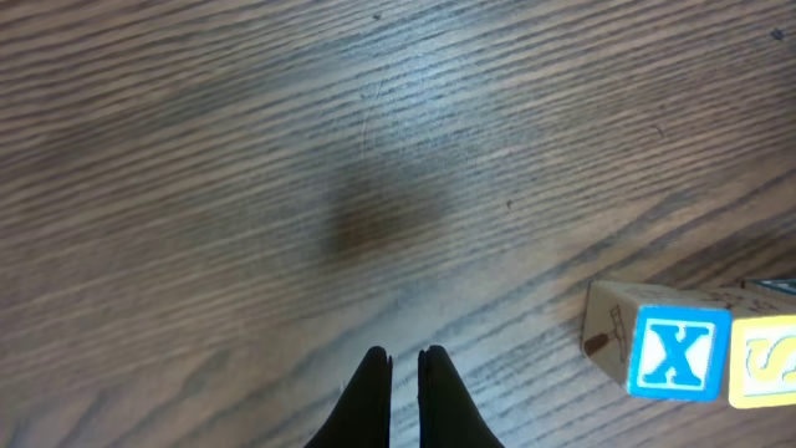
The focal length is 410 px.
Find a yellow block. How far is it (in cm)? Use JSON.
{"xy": [764, 335], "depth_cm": 12.5}
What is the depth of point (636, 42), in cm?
14.3
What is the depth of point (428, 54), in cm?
14.1
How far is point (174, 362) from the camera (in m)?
0.151
